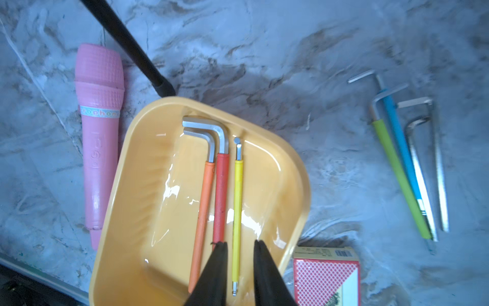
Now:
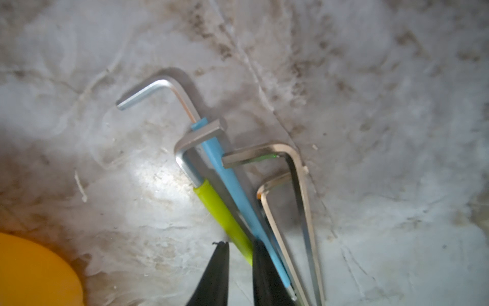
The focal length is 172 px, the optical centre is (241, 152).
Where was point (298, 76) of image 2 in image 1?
[432, 72]
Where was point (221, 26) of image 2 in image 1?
[399, 53]
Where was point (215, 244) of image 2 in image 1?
[372, 164]
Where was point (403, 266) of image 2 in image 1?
out of view
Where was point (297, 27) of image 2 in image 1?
[432, 54]
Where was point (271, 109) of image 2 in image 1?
[417, 86]
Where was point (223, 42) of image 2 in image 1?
[399, 59]
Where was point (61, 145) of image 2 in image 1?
[310, 99]
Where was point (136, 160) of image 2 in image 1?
[343, 108]
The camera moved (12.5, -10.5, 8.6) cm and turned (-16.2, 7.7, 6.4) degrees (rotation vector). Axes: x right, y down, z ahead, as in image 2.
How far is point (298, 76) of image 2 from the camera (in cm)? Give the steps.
In image 1: (432, 72)
Lens distortion: small, but non-square pixels can throw off triangulation
Estimated depth ≈ 6.9 cm
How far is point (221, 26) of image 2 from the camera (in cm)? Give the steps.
In image 1: (399, 53)
Lens distortion: small, but non-square pixels can throw off triangulation
Estimated depth ≈ 6.3 cm
